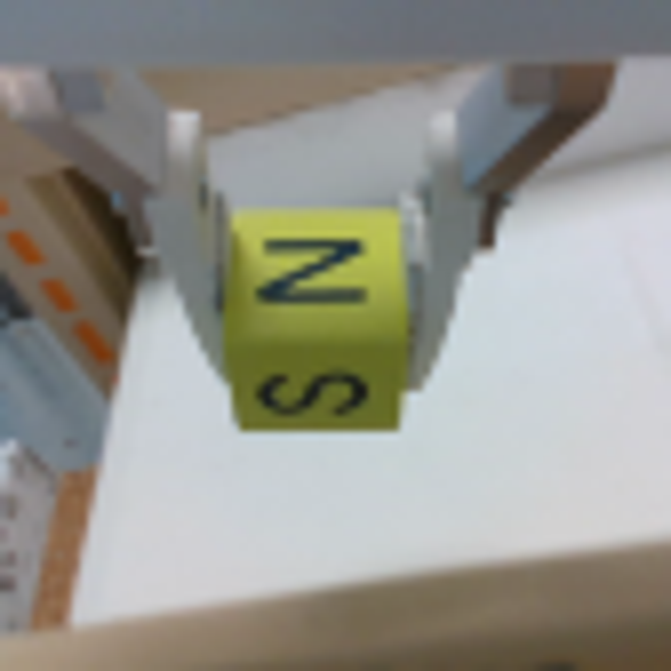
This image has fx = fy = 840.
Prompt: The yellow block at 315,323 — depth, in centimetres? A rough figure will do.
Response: 17 cm

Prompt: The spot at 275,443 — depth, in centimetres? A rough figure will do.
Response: 31 cm

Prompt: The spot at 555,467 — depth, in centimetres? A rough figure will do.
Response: 27 cm

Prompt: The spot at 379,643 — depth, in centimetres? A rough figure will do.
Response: 18 cm

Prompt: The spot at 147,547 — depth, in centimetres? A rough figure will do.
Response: 29 cm

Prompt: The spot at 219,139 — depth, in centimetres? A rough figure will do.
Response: 37 cm

